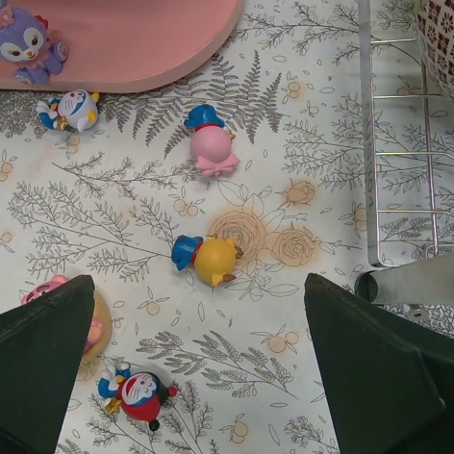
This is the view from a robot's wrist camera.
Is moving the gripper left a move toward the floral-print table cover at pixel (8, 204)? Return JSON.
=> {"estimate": true}
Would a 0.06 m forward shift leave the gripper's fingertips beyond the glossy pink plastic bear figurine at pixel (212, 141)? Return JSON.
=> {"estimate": false}
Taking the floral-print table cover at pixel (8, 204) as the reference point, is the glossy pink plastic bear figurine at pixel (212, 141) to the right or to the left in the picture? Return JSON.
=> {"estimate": "right"}
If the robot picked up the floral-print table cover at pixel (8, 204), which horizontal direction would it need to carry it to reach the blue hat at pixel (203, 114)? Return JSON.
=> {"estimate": "right"}
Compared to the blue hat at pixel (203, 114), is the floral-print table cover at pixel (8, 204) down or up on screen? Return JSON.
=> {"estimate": "down"}
